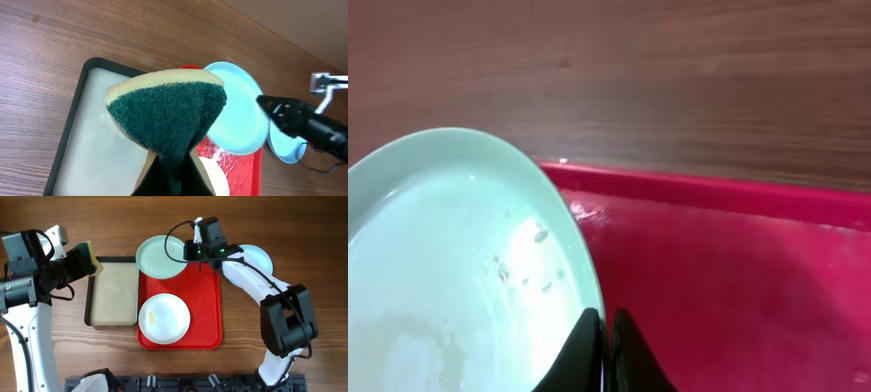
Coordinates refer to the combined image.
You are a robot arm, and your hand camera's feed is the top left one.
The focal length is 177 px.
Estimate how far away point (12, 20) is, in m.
0.302
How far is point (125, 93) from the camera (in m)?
0.075
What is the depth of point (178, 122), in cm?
7.8
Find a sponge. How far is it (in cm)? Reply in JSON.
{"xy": [169, 111], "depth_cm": 7.7}
